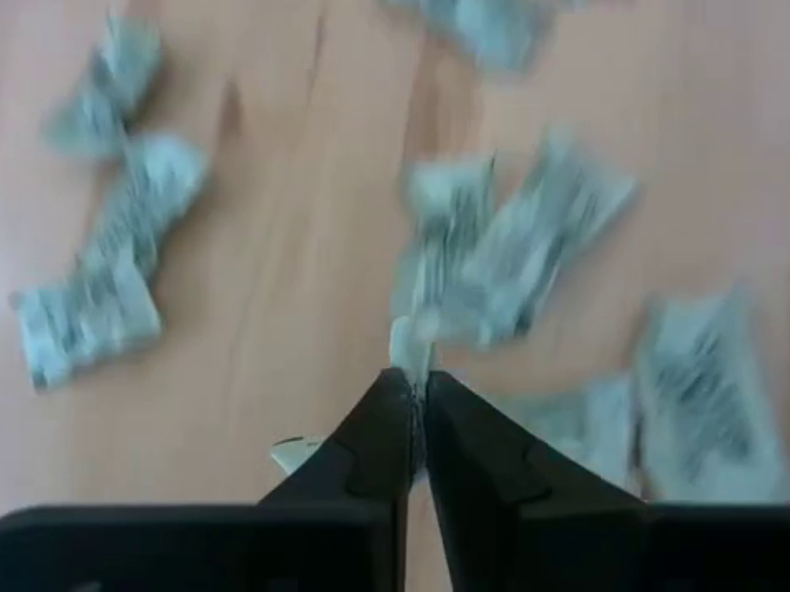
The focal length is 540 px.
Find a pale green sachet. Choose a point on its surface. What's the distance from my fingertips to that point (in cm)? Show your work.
Where the fingertips would meet: at (417, 394), depth ≈ 11.0 cm
Pale green sachet: at (713, 449), depth ≈ 14.0 cm
Ahead = object depth - fingertip depth = 14.0 - 11.0 = 3.0 cm
Right of the fingertips ≈ 8.1 cm
Down from the fingertips ≈ 2.0 cm
Straight-line distance = √(ahead² + right² + down²) = √(3.0² + 8.1² + 2.0²) = 8.9 cm
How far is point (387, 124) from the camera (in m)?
0.170
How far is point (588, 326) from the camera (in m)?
0.152
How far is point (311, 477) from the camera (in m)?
0.064
